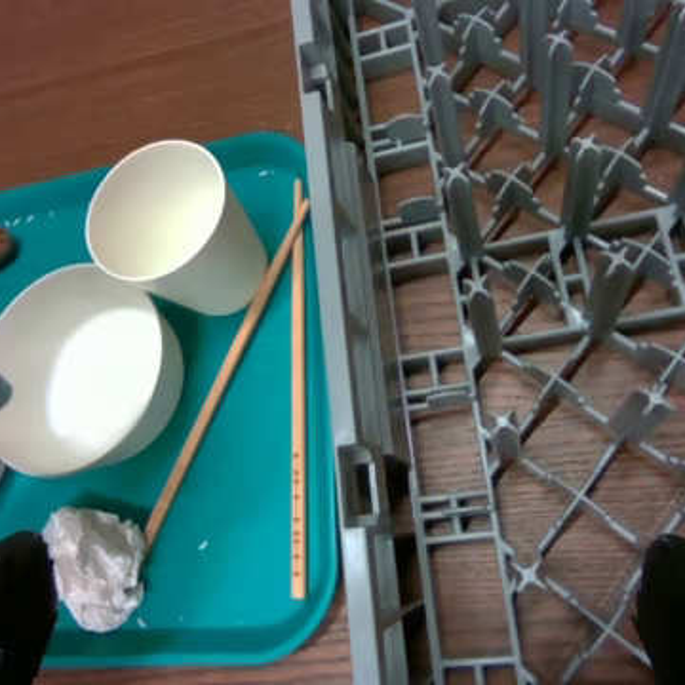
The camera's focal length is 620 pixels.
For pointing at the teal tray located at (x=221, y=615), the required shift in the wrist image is down.
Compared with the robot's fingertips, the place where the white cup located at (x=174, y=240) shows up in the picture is higher.
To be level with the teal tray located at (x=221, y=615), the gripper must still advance 0.159 m.
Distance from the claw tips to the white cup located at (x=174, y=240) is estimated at 0.283 m.
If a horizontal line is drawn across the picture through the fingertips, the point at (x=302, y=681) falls below it.
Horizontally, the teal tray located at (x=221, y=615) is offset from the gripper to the left.
